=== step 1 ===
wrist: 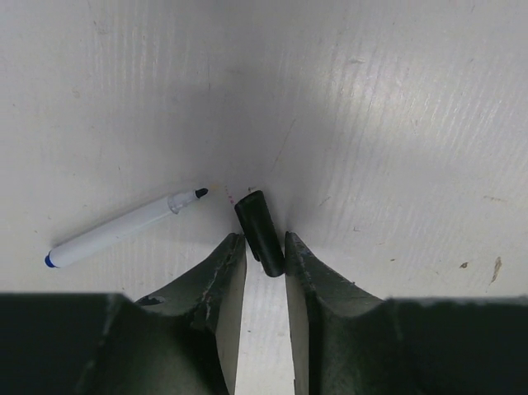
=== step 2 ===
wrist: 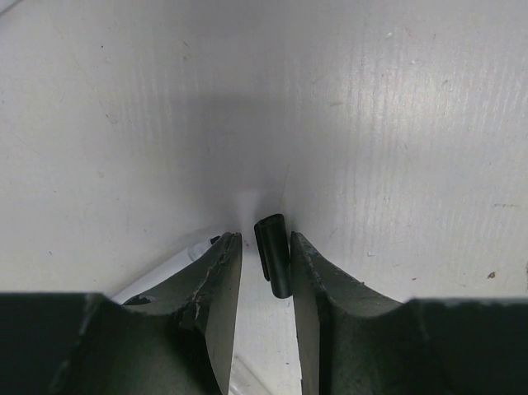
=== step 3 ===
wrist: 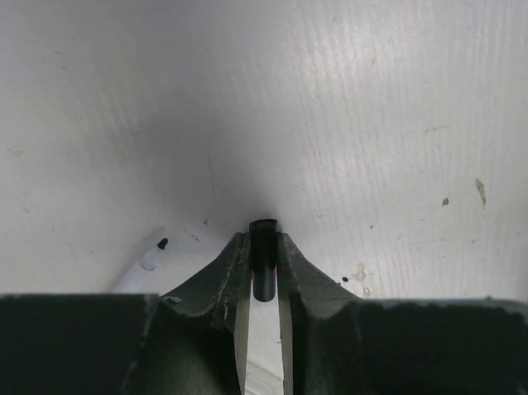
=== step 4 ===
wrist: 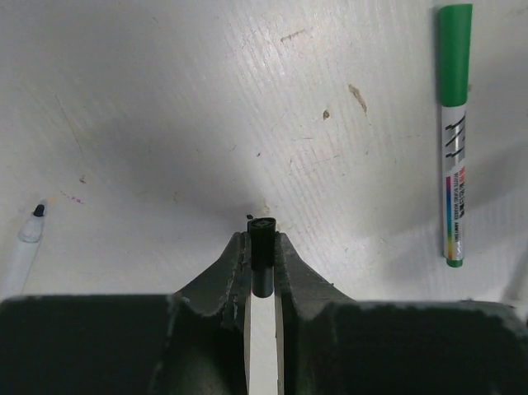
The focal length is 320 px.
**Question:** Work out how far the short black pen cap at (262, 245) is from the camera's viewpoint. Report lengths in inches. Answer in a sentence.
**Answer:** The depth of the short black pen cap at (262, 245) is 5.4 inches.

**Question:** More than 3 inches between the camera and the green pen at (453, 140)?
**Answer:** yes

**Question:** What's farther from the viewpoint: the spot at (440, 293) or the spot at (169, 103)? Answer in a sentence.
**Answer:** Measured from the camera, the farther of the spot at (440, 293) and the spot at (169, 103) is the spot at (440, 293).

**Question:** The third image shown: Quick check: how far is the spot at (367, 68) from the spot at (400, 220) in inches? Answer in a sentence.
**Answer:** In the real scene, the spot at (367, 68) and the spot at (400, 220) are separated by 2.8 inches, point to point.

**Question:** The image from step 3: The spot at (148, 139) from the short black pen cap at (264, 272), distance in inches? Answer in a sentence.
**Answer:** A string stretched from the spot at (148, 139) to the short black pen cap at (264, 272) would measure 2.9 inches.

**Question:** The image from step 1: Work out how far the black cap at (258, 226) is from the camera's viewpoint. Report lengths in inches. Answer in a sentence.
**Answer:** The black cap at (258, 226) lies at roughly 5.6 inches from the camera.

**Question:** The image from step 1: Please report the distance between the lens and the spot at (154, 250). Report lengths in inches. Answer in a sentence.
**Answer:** The spot at (154, 250) has a depth from the camera of 6.1 inches.

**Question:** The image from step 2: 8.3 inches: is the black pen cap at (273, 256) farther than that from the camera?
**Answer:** no

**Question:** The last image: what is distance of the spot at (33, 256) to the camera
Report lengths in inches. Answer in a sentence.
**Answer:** The distance from the camera to the spot at (33, 256) comes out to 5.6 inches.

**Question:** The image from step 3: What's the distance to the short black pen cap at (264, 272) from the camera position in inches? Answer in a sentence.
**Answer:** Seen from the camera, the short black pen cap at (264, 272) lies at a depth of 5.7 inches.

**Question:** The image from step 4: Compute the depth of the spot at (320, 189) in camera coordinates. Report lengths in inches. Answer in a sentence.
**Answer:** The camera depth at the spot at (320, 189) is 6.4 inches.

